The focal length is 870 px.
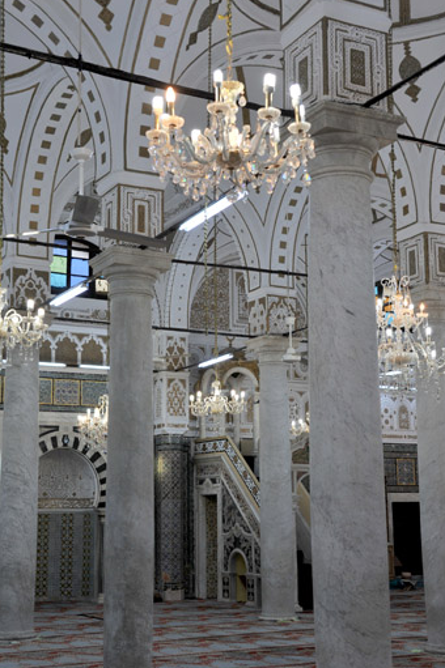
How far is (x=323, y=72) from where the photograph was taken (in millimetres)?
5060

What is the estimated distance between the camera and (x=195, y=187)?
4.54 meters

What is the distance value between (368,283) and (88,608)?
10.3 metres

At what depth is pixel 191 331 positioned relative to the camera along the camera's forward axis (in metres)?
14.0

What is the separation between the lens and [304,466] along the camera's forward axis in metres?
17.0

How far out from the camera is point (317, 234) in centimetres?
475

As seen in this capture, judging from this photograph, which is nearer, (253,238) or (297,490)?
(253,238)

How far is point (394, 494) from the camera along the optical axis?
18.0 metres

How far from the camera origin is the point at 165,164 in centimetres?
451

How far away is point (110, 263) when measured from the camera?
24.9 feet

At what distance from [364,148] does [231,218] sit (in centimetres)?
726

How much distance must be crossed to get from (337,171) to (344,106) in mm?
381

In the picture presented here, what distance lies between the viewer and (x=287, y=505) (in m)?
11.5

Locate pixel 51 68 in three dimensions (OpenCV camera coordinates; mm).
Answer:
(-1894, -2946, 9736)

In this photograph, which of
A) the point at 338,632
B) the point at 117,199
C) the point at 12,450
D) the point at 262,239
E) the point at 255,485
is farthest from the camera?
the point at 255,485

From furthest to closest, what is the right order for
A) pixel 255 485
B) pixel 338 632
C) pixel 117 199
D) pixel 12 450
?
pixel 255 485 > pixel 12 450 > pixel 117 199 > pixel 338 632

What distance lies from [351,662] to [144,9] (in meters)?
5.79

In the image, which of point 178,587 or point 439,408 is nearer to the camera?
point 439,408

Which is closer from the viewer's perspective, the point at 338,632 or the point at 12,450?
the point at 338,632

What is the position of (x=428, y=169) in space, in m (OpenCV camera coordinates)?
(2.22, -1.77, 9.39)

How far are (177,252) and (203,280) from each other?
6.63ft

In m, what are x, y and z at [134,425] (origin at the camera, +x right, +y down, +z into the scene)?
(-0.76, 0.79, 7.49)

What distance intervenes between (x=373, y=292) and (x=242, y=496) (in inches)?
398
